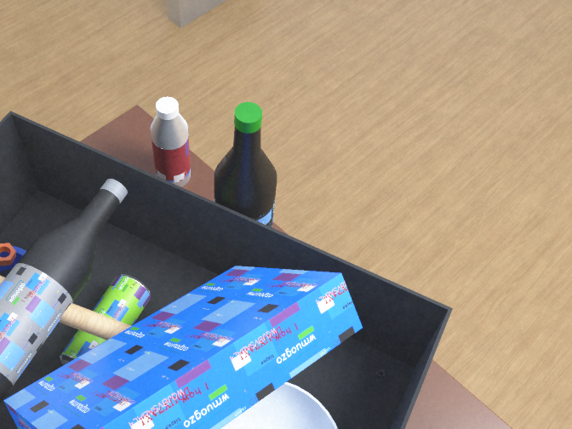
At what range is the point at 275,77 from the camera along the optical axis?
7.537 feet

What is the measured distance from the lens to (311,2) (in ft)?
8.215

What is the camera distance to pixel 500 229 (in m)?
2.036

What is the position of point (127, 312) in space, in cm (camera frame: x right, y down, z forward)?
(-20.1, 12.4, 92.0)

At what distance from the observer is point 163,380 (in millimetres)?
599

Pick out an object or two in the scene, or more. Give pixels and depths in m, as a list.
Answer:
- bottle [24,310]: 0.769 m
- nut [3,248]: 0.946 m

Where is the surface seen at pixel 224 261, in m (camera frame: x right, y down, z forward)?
(-0.082, 0.063, 0.973)

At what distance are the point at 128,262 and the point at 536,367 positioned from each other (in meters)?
1.196

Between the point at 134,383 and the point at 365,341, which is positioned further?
the point at 365,341

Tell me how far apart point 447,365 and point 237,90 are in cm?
103.1

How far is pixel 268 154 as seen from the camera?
2.125 metres

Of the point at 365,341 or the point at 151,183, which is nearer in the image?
the point at 151,183

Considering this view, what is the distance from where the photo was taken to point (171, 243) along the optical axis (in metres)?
1.004

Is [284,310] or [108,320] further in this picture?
[108,320]

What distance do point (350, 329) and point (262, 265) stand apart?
0.863 ft

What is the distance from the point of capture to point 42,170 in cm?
101.2

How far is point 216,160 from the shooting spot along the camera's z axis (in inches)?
82.68

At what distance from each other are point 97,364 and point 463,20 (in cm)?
212.5
